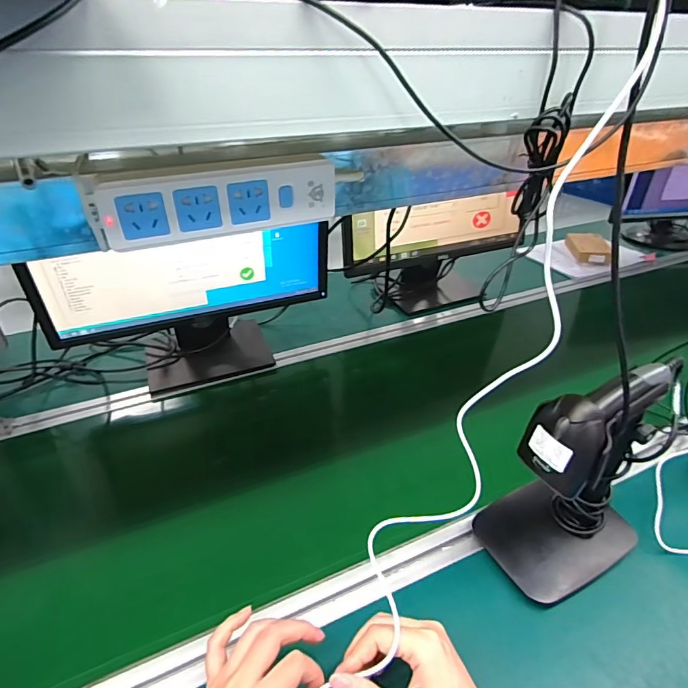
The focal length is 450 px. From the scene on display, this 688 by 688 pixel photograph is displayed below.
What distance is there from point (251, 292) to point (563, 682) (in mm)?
680

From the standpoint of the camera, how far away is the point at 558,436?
400mm

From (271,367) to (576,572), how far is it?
570 millimetres

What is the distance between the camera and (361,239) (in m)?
0.918

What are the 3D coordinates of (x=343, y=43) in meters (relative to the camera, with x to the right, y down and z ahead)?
(0.000, -0.152, 0.229)

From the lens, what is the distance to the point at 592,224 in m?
1.426

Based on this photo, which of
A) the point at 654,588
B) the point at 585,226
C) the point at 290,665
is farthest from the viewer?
the point at 585,226

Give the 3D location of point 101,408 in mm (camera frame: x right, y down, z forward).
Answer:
(-411, 110, 757)

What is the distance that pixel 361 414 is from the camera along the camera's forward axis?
1059 mm

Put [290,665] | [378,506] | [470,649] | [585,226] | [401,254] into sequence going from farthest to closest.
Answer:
1. [585,226]
2. [378,506]
3. [401,254]
4. [470,649]
5. [290,665]

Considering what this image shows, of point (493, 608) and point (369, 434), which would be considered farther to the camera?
point (369, 434)

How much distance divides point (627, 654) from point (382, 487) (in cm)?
66.2

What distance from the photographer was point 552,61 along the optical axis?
0.934ft

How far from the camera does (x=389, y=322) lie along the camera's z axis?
3.291ft

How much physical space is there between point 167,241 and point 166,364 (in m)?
0.526

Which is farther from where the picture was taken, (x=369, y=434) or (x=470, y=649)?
(x=369, y=434)

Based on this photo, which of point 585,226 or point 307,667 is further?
point 585,226

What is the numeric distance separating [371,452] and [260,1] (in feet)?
3.162

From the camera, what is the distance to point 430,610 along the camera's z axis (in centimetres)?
47.5

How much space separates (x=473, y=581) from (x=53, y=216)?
53.8cm

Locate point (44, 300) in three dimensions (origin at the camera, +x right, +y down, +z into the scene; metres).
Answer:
(-0.454, -0.066, 0.678)

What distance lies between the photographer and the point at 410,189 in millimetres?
479

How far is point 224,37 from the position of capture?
0.211 meters
